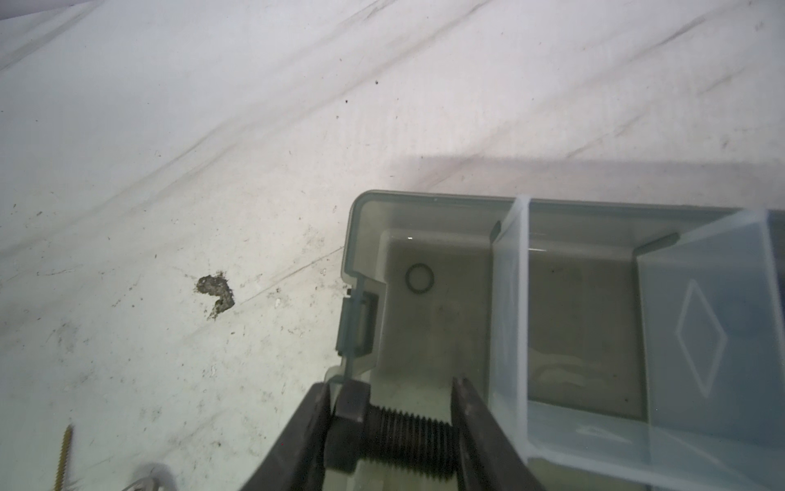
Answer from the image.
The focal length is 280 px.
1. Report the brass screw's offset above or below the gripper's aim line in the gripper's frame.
In the end effector's frame, the brass screw's up/down displacement from the approach line is 0.094 m down.
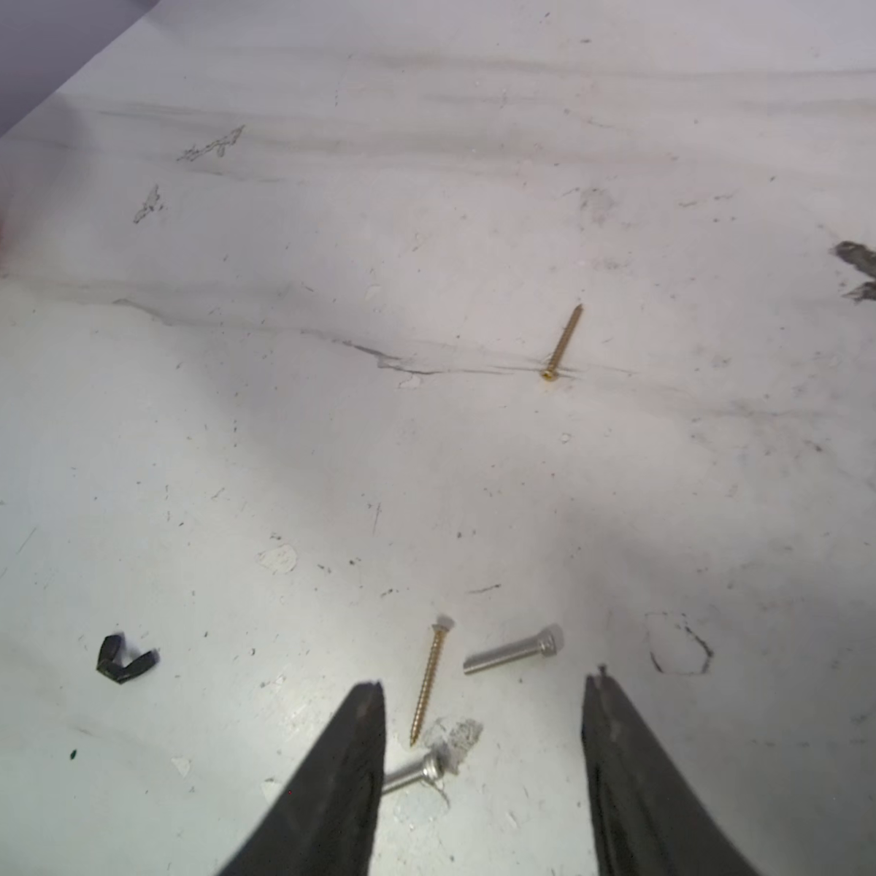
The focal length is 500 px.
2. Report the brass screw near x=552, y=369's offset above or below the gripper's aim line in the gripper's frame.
In the end effector's frame, the brass screw near x=552, y=369's up/down displacement from the approach line is 0.009 m up.
